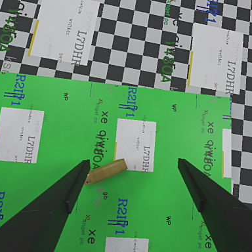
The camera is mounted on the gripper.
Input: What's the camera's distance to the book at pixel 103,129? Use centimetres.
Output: ~15.4 cm
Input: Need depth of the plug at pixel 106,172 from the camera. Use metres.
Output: ~0.142 m
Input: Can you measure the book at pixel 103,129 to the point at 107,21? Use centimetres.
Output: ~11.7 cm
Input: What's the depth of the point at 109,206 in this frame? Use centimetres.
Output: ~14.6 cm
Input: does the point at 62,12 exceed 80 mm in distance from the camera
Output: Yes
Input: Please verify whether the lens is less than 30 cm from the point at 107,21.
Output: Yes
